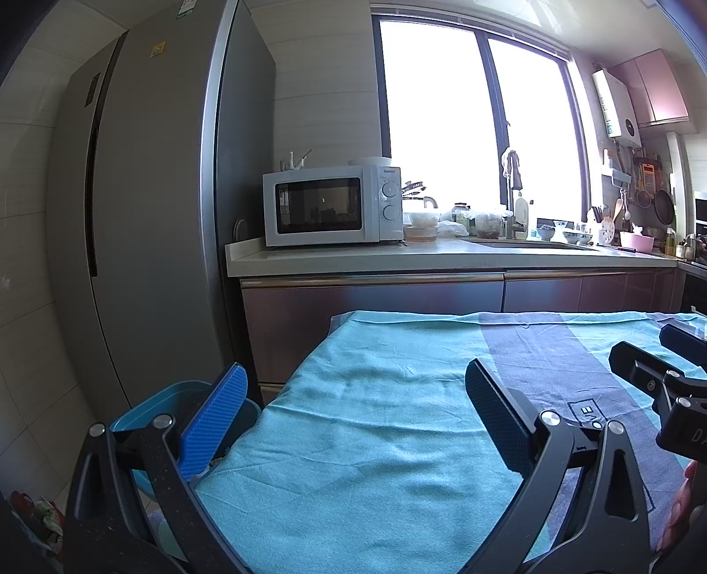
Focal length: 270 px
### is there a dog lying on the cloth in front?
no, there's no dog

### For this image, determine the depth of the tall grey refrigerator at (155, 221). (Unit: meters) Format: JSON
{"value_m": 0.546}

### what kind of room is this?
it's a kitchen with a counter running under a big window.

### what is distance between the white microwave at (332, 205) and the tall grey refrigerator at (155, 221)
(Unit: meters) Format: JSON
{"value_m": 0.534}

### The white microwave at (332, 205) and the spot at (290, 481): which of them is farther from the lens? Format: JSON
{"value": "white microwave at (332, 205)"}

### Let me know whether the blue bin at (146, 411) is farther from the camera than 0.2 m. Format: JSON
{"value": true}

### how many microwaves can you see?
just one

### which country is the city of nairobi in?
kenya

